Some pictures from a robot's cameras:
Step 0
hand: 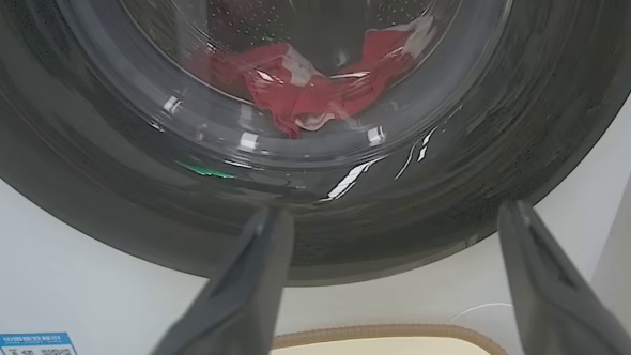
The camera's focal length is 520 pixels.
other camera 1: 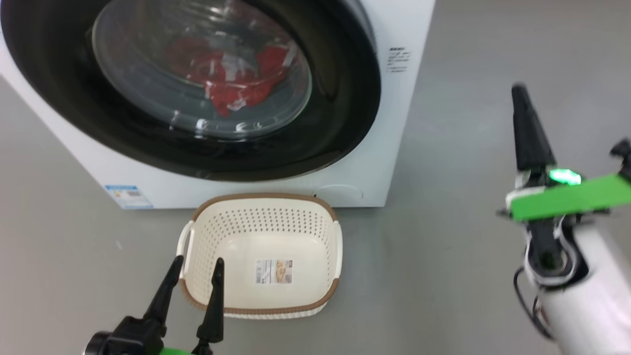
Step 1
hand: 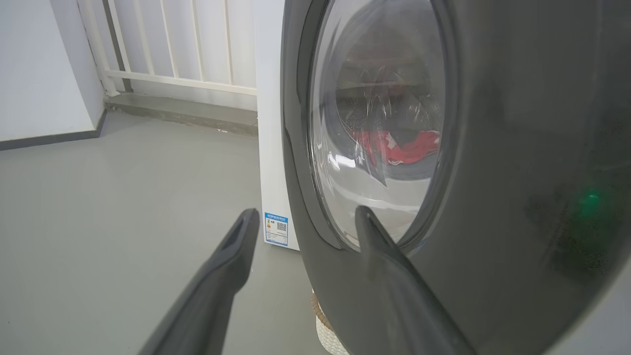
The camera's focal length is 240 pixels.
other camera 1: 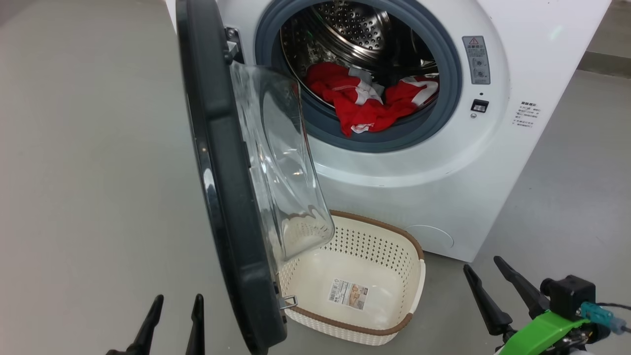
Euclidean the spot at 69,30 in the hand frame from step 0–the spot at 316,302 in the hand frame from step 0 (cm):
30.8
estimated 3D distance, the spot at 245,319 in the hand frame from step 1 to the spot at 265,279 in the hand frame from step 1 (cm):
10.1
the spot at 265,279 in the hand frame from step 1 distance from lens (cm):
58.2
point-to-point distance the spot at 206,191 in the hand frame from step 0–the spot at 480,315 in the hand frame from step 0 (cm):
28.4
